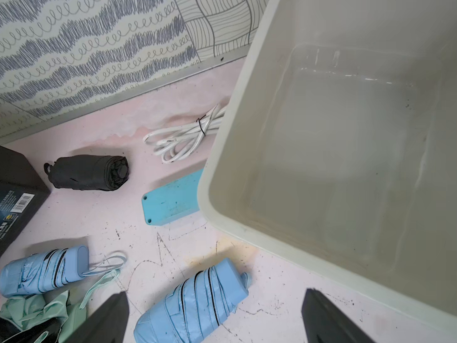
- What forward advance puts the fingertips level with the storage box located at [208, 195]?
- 99 millimeters.
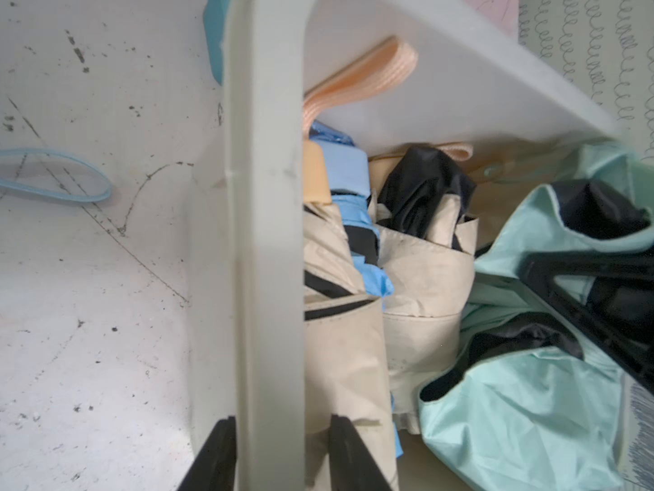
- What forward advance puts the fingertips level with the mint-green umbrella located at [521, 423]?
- 46 millimeters.
